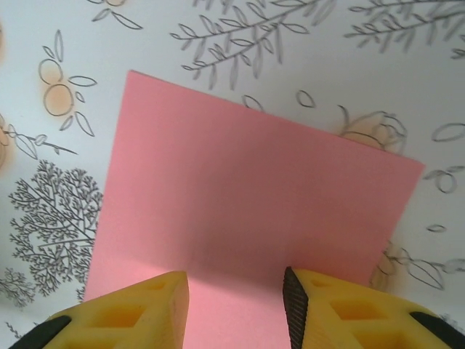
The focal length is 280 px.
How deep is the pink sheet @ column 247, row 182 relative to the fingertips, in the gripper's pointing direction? about 12 millimeters
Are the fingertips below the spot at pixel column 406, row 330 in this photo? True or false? false
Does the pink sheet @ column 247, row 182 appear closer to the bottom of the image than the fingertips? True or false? false
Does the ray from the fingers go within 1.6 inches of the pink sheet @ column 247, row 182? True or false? true
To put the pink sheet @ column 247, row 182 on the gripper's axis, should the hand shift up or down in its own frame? up
